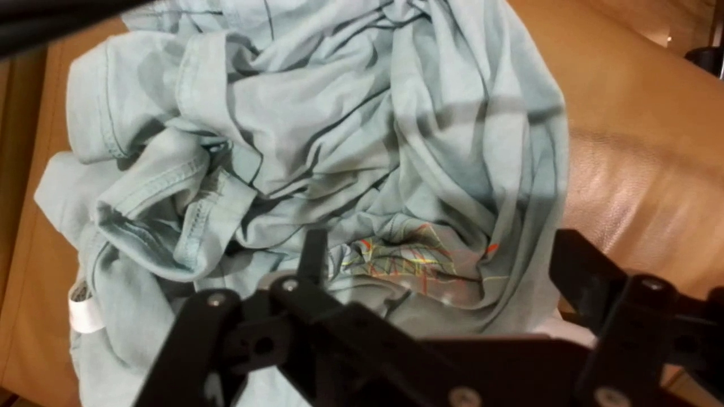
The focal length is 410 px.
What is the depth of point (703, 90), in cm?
29.9
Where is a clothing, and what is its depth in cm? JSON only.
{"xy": [322, 130], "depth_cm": 21.3}
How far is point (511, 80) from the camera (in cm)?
21.4
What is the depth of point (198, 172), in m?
0.200
